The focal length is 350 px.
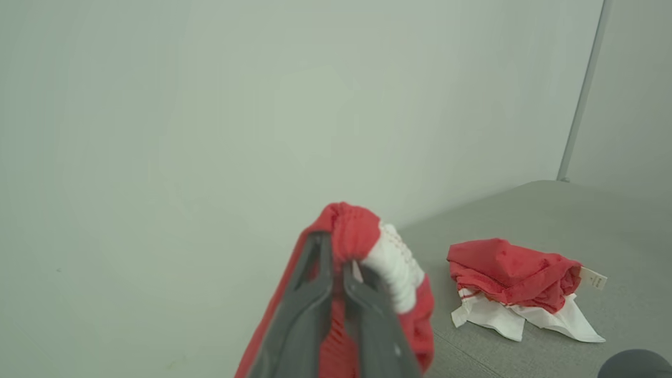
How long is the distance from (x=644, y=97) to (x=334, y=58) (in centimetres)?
113.4

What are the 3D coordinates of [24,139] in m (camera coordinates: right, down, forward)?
(-0.320, -0.052, 0.348)

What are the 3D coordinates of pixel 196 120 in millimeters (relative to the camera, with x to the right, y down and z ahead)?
(-184, -90, 467)

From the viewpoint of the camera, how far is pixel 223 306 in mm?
564

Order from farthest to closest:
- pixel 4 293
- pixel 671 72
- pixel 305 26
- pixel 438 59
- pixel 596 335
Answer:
pixel 671 72 → pixel 438 59 → pixel 305 26 → pixel 596 335 → pixel 4 293

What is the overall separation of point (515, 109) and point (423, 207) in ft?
1.601

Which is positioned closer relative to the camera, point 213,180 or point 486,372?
point 486,372

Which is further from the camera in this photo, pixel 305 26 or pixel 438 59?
pixel 438 59

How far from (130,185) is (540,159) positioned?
1.449 meters

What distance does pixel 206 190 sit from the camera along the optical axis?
498 mm

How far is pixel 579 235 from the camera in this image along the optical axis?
2.472 ft

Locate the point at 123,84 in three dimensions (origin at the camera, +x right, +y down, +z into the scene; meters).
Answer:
(-0.241, -0.119, 0.401)

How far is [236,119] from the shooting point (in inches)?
19.90

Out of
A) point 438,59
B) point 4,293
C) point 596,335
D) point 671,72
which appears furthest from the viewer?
point 671,72

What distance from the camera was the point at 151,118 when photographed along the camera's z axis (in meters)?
0.430

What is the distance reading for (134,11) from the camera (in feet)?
1.282

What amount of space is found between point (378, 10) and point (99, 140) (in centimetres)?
48.5

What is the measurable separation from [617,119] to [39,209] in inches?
61.59

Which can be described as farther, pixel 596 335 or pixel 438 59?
pixel 438 59

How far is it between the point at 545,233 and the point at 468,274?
40.8 cm

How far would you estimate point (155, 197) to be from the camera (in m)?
0.452

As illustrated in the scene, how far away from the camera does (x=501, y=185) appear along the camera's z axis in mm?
1204

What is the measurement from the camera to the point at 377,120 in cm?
70.5
